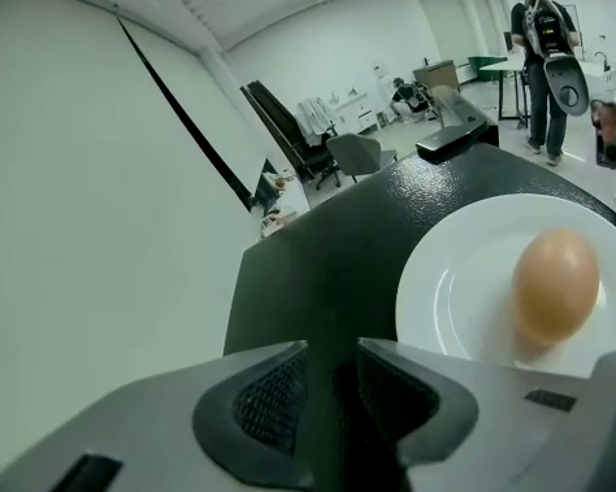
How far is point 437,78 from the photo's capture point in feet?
9.12

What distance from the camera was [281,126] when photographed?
2.91 metres

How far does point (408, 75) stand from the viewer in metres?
3.01

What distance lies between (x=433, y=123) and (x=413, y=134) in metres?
0.43

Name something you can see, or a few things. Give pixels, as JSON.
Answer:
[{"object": "person", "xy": [537, 90]}, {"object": "plate", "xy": [465, 290]}]

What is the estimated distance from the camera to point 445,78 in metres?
2.76

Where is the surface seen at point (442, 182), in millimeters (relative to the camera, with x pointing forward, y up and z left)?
(163, 65, -133)

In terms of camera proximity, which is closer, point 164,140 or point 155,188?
point 155,188

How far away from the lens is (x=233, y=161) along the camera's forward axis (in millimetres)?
1522

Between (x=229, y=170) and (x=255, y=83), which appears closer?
(x=229, y=170)

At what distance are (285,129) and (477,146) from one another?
11.027 feet

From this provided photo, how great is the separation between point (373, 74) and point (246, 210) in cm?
388.3

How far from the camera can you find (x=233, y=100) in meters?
2.44

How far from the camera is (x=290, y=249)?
0.782 feet

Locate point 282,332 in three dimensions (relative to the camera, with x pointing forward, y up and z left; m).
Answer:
(0.169, -0.078, 0.024)

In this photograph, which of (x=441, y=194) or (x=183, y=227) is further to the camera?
(x=183, y=227)

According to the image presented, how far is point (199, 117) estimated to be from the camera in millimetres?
1290

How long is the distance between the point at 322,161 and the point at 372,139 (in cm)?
171.9
